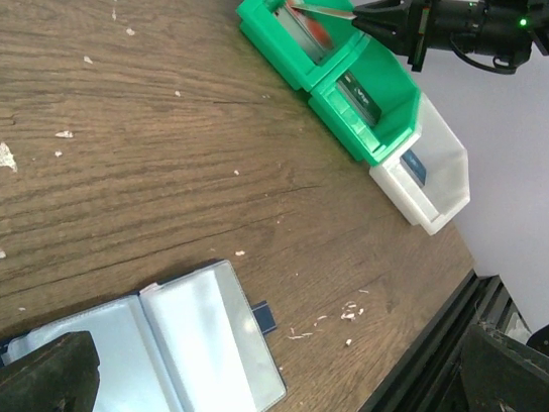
[INFO] depth difference (the white bin @ (435, 191) farther than the navy card holder @ (194, 347)): 33.8 centimetres
[INFO] depth reading for the blue card @ (414, 164): 61.4 centimetres
[INFO] camera range to the surface at (420, 396): 38.0 centimetres
[INFO] depth of the dark card @ (359, 96): 58.4 centimetres
